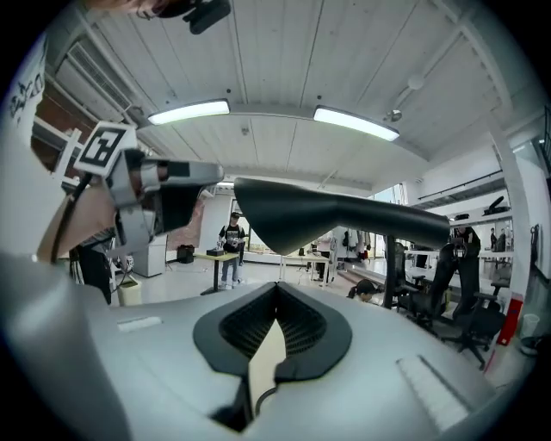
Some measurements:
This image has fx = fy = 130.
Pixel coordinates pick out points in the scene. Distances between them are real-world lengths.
As the crow flies, the spot at pixel (331, 246) to the spot at pixel (233, 216) is 6.6 feet.
Comparing how far the spot at pixel (374, 241) and the spot at pixel (275, 170) are from the camera, the farther is the spot at pixel (374, 241).
The vector from the spot at pixel (343, 160) to the spot at pixel (275, 170) has a length of 4.7 feet.
